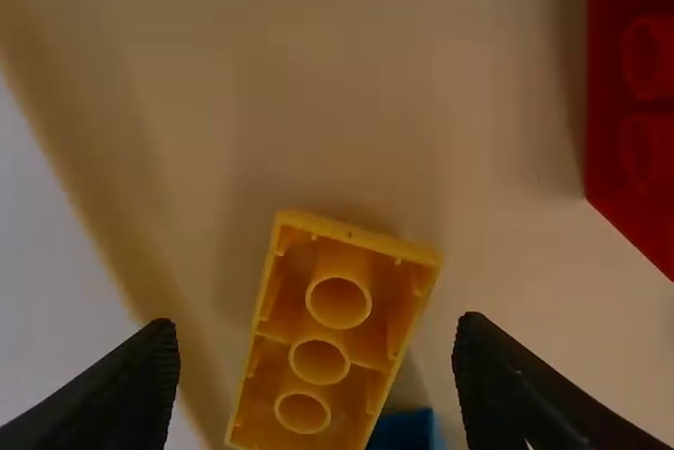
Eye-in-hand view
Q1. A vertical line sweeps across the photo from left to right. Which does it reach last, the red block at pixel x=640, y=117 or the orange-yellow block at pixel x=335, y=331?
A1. the red block

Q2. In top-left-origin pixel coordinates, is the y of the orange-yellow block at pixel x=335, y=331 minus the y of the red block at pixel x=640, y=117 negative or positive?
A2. positive

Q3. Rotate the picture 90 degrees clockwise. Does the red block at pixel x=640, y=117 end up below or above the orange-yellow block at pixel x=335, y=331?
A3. below

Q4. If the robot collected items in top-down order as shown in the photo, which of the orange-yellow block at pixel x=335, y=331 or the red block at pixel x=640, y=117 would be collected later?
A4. the orange-yellow block

